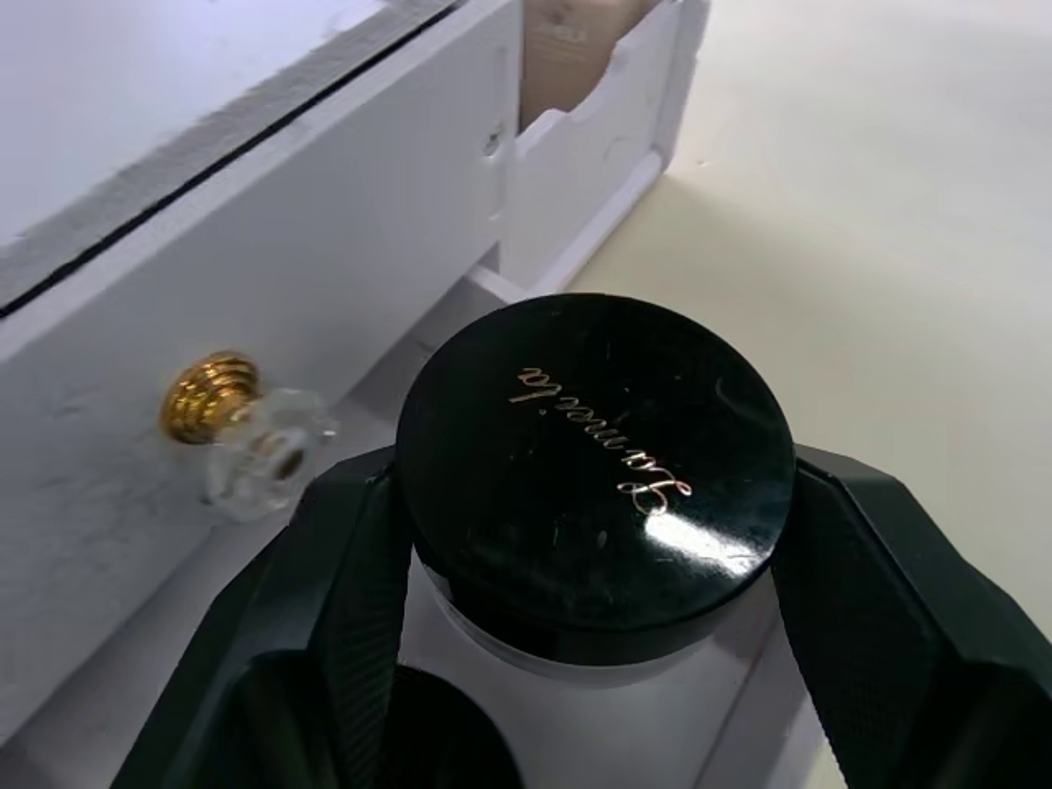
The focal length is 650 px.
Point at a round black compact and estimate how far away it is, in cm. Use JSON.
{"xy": [597, 464], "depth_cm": 7.8}
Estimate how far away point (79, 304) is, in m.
0.07
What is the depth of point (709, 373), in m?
0.09
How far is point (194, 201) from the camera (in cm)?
7.1
